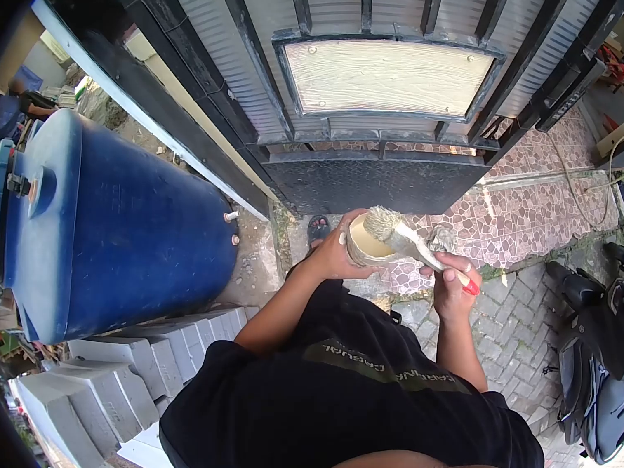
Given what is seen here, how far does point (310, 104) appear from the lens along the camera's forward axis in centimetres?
50.9

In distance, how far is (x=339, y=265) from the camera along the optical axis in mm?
401

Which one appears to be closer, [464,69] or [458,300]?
[458,300]

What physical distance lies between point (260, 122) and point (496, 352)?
1.786 m

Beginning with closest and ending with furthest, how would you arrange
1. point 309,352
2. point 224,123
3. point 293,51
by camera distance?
point 309,352 → point 293,51 → point 224,123

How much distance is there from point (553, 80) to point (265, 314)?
0.743m

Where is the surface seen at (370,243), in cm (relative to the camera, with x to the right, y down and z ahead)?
(10.0, 1.6, 42.6)

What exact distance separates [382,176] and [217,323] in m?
0.978

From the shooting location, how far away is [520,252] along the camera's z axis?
122.1 cm

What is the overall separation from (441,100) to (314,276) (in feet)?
1.471

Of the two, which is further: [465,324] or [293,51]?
[293,51]

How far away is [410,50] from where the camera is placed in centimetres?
32.7

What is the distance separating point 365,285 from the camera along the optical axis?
4.554ft

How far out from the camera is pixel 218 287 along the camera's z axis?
1.398 metres

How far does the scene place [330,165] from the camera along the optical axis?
0.791m

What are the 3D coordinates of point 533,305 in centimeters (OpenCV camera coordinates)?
(145.6, 49.7, 116.0)

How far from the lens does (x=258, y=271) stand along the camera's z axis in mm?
1445

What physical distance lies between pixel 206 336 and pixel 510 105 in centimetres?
135.3

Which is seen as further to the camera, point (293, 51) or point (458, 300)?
point (293, 51)

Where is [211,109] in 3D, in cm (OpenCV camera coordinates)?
(-24.1, -28.0, 50.1)

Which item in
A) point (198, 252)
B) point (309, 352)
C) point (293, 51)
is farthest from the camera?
point (198, 252)

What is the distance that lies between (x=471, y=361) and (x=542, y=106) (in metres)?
0.559

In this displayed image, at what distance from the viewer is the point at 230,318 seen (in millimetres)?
1233
